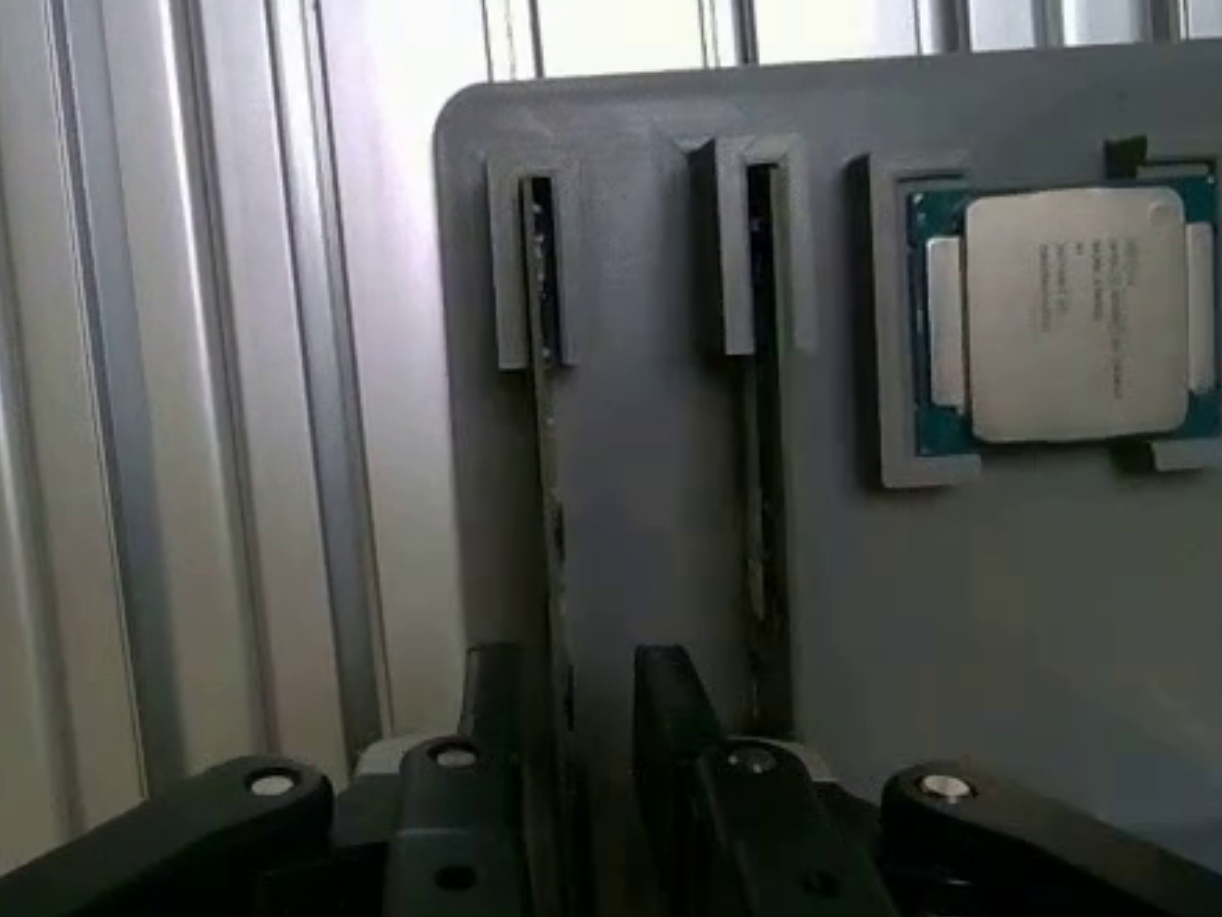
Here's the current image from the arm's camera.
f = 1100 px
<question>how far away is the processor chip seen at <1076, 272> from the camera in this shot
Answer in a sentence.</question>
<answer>Along the camera's viewing axis, the processor chip seen at <1076, 272> is 0.181 metres out.</answer>
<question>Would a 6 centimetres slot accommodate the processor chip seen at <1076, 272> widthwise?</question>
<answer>Yes</answer>
